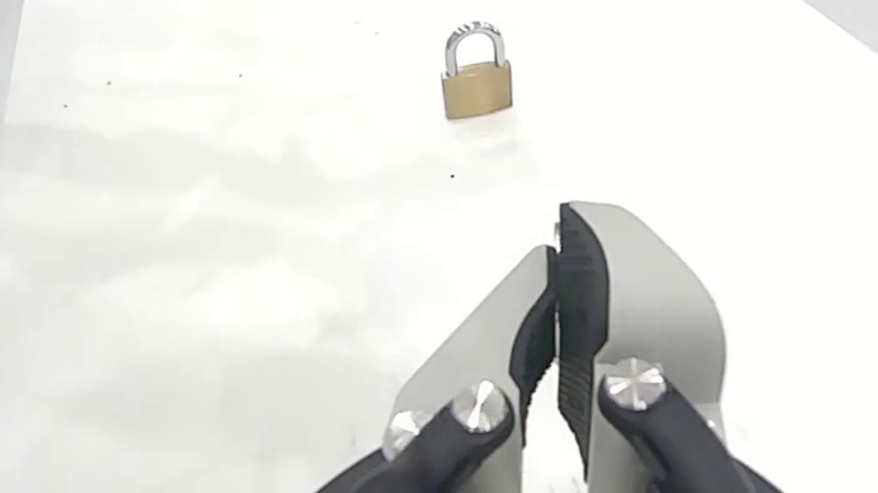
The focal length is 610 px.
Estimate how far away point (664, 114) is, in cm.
40.1
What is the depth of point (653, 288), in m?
0.098
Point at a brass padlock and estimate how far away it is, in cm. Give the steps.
Location: (484, 86)
Edge pixels: (445, 73), (508, 65)
Size in the image = sqrt((508 - 445)**2 + (73 - 65)**2) = 64 px
Actual size ~ 4.0 cm
Distance from the camera = focal length * actual size / size in the image = 610 * 4.0 / 64 = 38.1 cm
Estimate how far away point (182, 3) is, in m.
0.489
